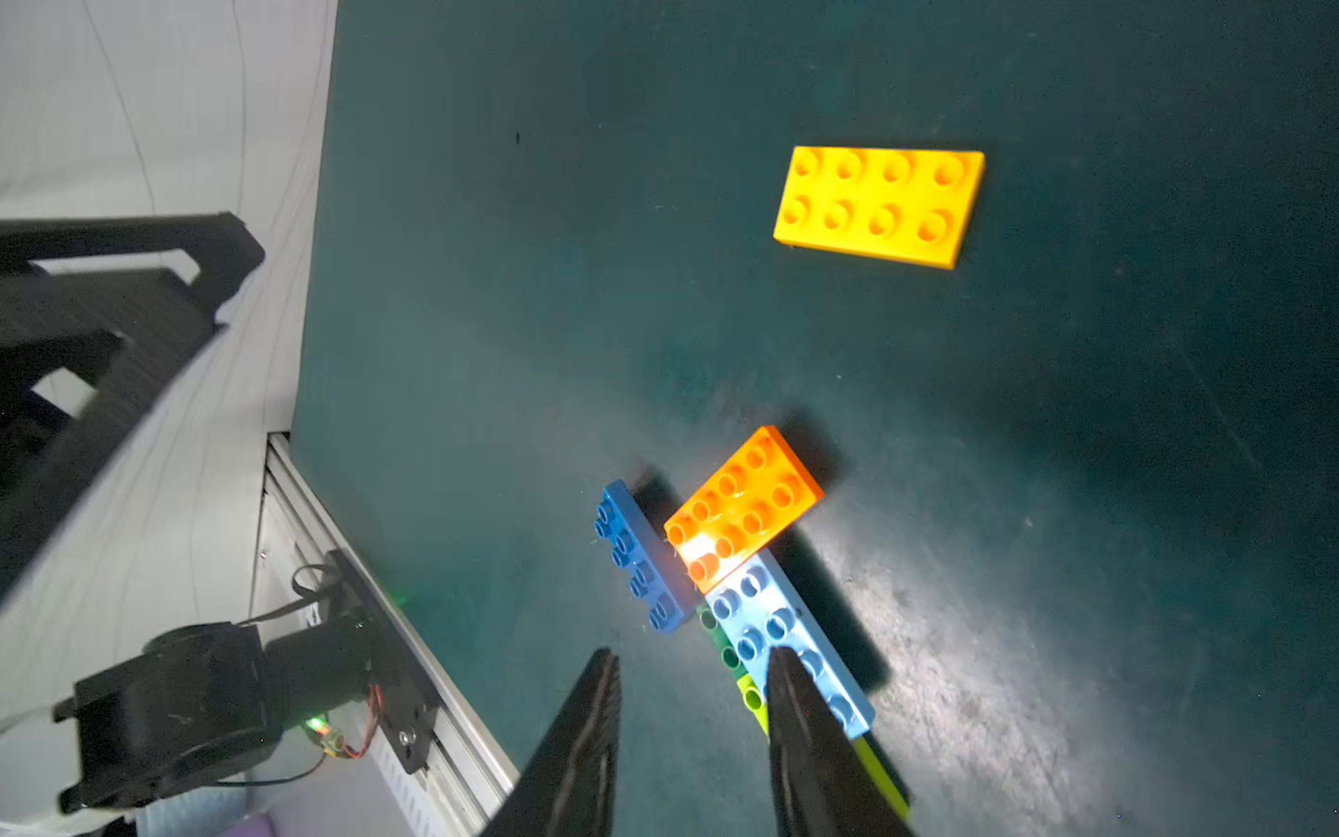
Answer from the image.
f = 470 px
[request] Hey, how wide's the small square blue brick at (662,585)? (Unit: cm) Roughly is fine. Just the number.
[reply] 2
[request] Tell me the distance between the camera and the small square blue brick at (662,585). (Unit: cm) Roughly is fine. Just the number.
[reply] 20
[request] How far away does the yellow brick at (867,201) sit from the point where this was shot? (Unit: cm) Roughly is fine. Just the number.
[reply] 17
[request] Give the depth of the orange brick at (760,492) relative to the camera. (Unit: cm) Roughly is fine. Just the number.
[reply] 18
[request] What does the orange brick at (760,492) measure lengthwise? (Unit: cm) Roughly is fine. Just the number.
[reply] 6
